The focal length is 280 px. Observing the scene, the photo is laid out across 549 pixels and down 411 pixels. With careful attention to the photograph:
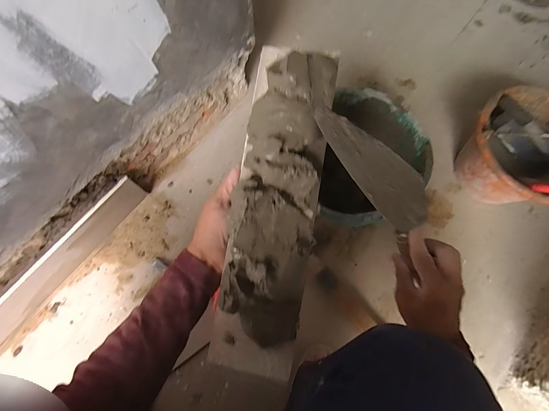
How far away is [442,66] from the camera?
75.6cm

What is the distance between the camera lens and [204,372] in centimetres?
55.2

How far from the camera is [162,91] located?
492 millimetres

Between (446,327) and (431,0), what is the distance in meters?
0.923

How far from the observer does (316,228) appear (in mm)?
605

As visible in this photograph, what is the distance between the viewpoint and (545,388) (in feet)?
1.574

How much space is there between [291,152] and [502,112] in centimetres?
49.7

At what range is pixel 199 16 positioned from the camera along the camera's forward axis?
45.0 cm

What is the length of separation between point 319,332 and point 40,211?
1.792 feet

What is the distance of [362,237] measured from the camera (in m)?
0.631

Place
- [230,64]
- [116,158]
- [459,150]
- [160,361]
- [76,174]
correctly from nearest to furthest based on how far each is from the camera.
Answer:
1. [160,361]
2. [76,174]
3. [116,158]
4. [230,64]
5. [459,150]

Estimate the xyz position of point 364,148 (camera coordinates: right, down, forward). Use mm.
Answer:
(103, -66, 321)

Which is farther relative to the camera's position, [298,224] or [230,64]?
[230,64]

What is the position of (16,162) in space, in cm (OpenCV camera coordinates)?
(-33.5, -5.5, 36.5)

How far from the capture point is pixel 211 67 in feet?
1.796

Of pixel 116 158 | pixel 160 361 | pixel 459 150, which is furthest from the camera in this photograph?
pixel 459 150

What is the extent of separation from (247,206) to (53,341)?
1.805 feet

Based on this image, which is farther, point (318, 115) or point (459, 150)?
point (459, 150)

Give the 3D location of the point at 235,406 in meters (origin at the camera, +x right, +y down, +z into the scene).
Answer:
(-0.074, 0.384, 0.533)

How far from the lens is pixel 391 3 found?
0.817 meters

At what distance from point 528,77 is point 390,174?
2.442 ft

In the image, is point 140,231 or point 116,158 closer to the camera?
point 116,158

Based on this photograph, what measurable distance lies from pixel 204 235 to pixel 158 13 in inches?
12.62
